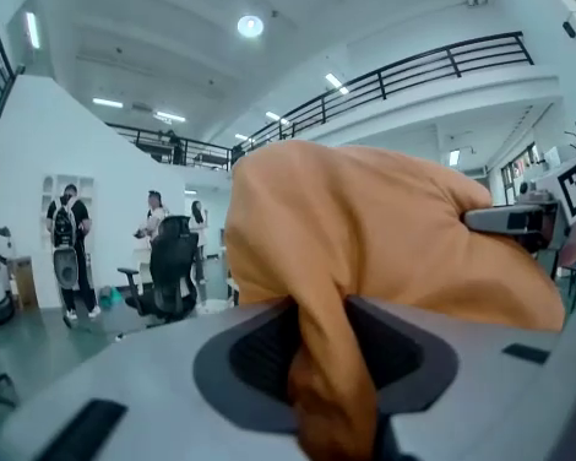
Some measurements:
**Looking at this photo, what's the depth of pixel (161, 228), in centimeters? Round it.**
It's 135 centimeters away.

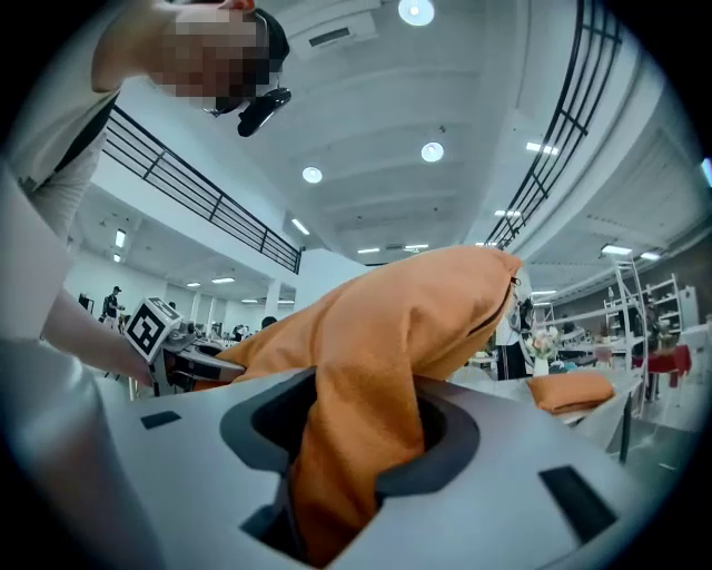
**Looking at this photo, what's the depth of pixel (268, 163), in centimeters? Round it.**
It's 405 centimeters away.

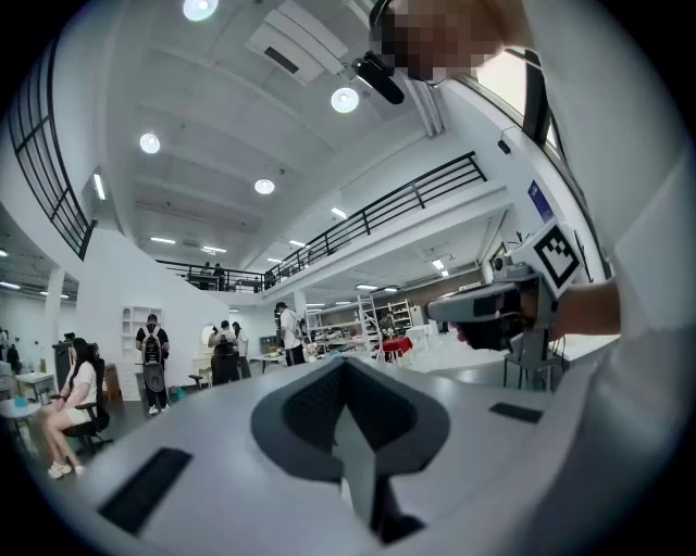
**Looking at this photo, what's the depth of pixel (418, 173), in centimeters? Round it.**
It's 308 centimeters away.

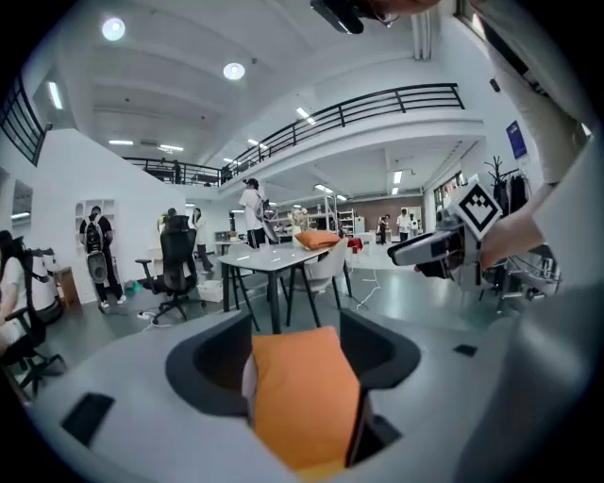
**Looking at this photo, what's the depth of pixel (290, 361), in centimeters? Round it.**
It's 42 centimeters away.

